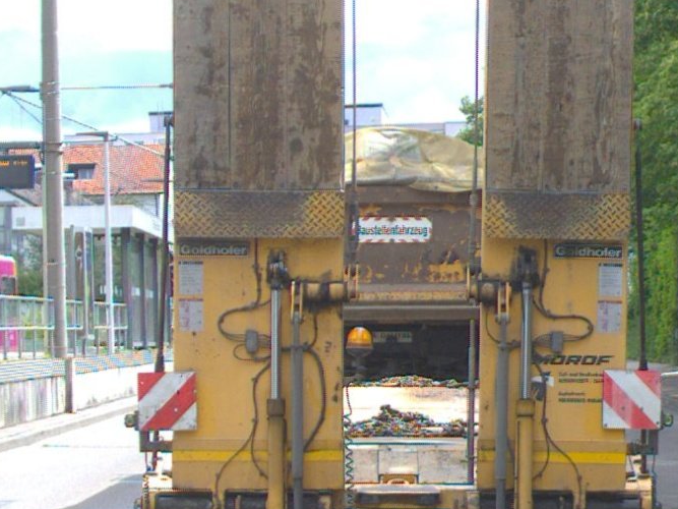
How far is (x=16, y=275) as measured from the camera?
1789 inches

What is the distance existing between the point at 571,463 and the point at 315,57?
2.28 meters

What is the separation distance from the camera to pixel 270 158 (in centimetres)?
1645

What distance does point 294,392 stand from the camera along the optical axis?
16550mm

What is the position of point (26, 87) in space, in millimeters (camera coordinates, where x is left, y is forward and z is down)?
(4822, 54080, -2561)

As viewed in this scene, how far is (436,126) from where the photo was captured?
28051 mm

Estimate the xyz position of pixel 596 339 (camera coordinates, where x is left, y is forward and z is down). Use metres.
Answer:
(-1.23, 16.58, 0.40)

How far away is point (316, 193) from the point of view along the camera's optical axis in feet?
54.1

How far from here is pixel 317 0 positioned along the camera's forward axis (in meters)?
16.5

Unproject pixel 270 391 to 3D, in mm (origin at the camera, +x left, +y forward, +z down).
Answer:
(323, 16583, 648)

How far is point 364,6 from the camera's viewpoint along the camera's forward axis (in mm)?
16458

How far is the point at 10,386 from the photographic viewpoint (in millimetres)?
43229

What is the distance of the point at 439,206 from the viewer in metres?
27.7
